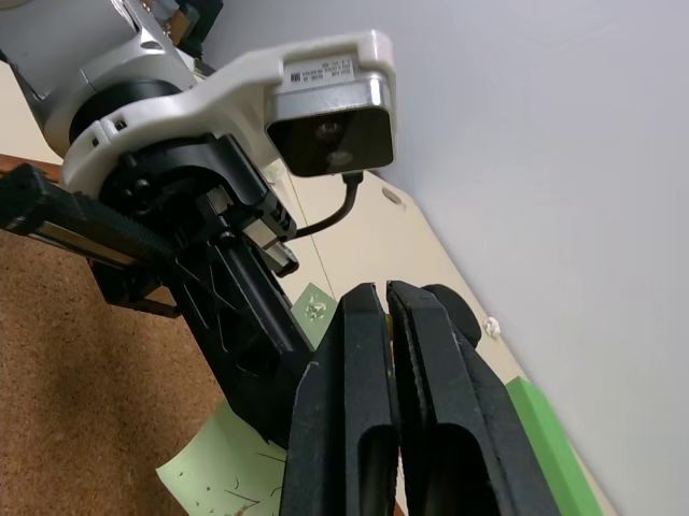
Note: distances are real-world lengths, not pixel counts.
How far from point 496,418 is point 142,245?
3.81 inches

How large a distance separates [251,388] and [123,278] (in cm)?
5.3

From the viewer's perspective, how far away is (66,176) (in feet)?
0.42

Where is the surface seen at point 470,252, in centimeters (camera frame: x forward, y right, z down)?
(78.7, 24.3, -0.8)

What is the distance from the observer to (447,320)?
0.07 meters

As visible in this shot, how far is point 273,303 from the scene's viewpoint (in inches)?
4.61

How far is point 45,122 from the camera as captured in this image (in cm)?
14.4

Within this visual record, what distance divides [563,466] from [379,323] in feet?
1.61

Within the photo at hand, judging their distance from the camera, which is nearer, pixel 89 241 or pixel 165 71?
pixel 89 241

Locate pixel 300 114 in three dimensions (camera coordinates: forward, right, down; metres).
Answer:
(0.122, -0.011, -0.041)

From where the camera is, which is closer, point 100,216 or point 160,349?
point 100,216

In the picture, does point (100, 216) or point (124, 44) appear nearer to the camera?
point (100, 216)

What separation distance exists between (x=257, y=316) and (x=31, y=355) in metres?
0.15

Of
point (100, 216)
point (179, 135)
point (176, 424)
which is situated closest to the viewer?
point (100, 216)

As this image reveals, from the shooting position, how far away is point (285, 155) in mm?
137

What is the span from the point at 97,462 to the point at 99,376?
1.70 inches

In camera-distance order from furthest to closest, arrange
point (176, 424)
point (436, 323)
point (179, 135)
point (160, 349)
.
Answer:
point (160, 349) → point (176, 424) → point (179, 135) → point (436, 323)

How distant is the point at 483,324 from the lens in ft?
2.32

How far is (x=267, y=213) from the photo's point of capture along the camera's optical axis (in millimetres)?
131

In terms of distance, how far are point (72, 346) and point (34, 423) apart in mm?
43

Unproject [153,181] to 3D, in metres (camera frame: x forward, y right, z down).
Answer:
(0.121, -0.053, -0.022)

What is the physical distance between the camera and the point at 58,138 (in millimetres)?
149

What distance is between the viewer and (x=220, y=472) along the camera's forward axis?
0.376 feet
